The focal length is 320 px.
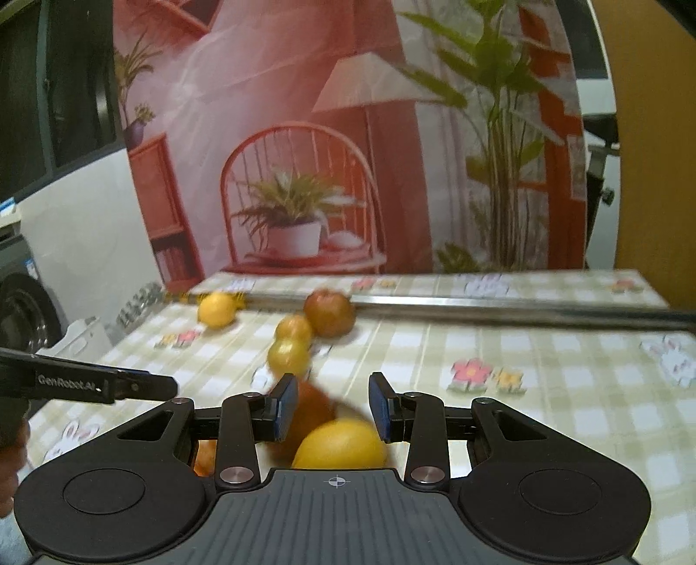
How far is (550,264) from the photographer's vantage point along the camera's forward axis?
65.0cm

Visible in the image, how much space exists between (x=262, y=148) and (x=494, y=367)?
695 mm

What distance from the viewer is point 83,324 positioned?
110.4 centimetres

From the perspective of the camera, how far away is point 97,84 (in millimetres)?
1736

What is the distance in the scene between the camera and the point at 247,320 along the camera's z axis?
507 millimetres

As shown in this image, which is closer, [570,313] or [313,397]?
[313,397]

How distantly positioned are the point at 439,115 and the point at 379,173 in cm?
19.2

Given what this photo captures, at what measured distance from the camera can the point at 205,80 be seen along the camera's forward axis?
65.3 centimetres

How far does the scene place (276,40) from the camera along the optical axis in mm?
571

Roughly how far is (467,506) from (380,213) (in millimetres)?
728

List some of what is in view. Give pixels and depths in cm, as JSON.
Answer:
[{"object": "yellow fruit", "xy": [342, 443], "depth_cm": 20.0}, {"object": "red apple", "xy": [313, 411], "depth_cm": 24.0}]

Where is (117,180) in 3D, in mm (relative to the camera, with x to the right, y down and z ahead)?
(-948, -539, 1108)

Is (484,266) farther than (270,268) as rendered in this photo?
No

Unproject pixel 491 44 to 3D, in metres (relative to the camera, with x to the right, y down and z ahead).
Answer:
(0.334, -0.553, 0.465)

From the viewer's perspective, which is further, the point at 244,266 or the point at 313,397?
the point at 244,266

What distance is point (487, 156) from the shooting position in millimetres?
595

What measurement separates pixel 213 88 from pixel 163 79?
0.655 ft

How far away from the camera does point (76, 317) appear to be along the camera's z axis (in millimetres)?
1226
